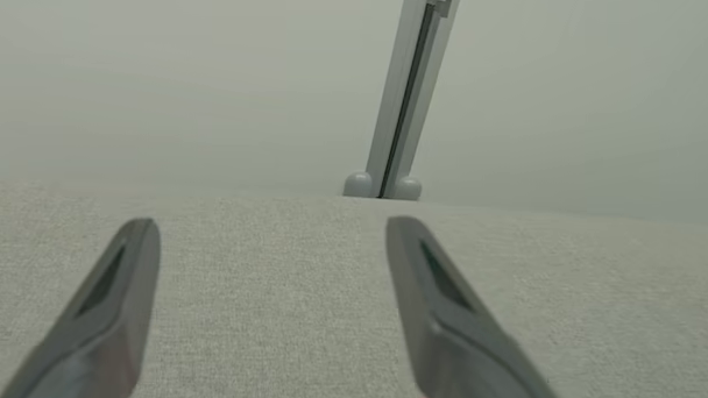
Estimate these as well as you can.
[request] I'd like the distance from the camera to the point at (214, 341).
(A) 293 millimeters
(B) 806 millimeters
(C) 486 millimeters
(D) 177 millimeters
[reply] (A)
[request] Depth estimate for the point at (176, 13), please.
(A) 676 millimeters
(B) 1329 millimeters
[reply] (A)
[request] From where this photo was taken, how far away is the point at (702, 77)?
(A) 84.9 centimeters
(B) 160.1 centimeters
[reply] (A)
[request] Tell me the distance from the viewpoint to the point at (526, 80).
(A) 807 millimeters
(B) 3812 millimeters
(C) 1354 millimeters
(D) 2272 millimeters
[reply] (A)
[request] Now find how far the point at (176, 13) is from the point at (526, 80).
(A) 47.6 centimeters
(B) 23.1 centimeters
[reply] (A)
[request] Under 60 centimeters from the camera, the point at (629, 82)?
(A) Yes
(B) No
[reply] (B)
